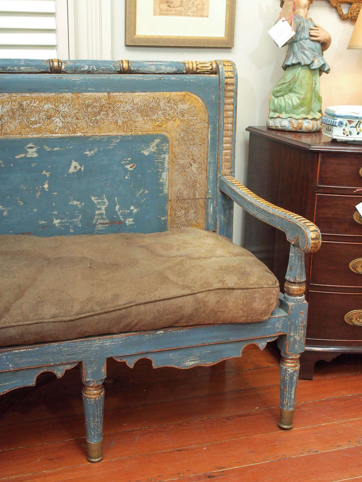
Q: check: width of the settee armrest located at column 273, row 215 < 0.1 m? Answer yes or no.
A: yes
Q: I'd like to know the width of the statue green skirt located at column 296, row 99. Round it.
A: 0.2 m
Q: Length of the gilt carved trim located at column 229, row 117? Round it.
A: 0.4 m
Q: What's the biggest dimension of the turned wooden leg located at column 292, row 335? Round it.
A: 0.6 m
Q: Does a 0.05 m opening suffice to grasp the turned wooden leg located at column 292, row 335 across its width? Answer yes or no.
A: no
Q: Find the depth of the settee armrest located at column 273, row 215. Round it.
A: 2.5 m
